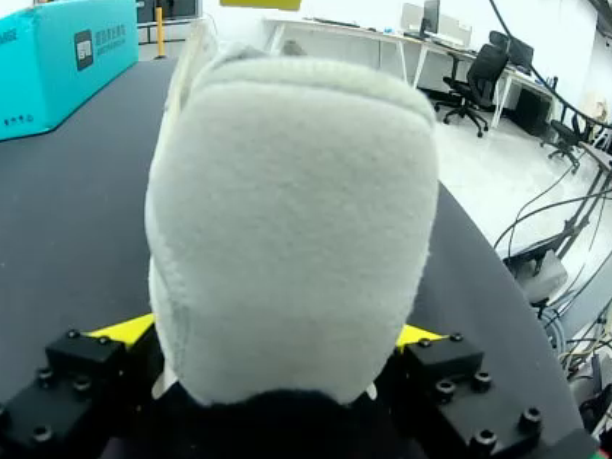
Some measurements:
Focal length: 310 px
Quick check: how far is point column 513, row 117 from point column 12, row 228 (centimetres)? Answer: approx. 470.4 cm
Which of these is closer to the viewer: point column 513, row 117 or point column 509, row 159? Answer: point column 509, row 159
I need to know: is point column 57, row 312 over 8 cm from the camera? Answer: yep
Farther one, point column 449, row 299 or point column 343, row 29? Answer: point column 343, row 29
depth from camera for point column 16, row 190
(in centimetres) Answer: approx. 17.4 cm
